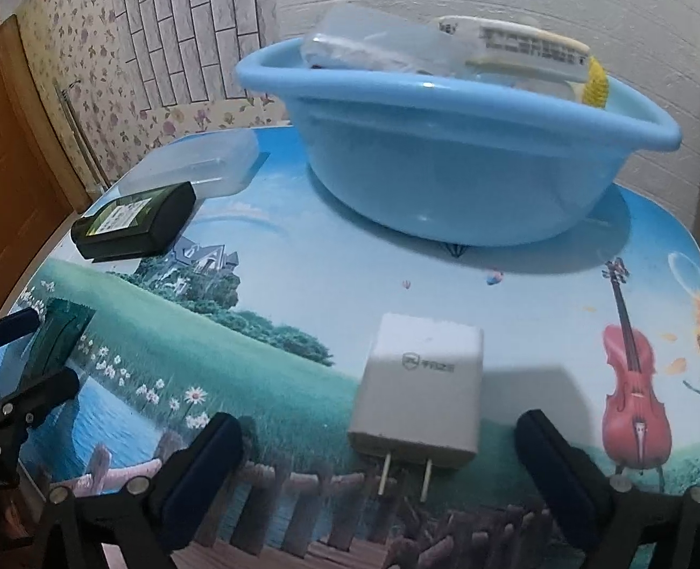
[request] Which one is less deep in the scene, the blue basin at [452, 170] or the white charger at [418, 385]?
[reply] It's the white charger.
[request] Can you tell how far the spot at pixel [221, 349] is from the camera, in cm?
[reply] I'd say 13.8 centimeters.
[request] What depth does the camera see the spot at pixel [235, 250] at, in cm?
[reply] Close to 18.2 centimeters.
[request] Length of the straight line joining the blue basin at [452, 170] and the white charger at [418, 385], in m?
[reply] Best guess: 0.078 meters.
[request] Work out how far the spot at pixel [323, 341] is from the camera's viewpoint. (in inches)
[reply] Close to 5.4 inches.
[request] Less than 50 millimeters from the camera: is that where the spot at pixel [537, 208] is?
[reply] No.
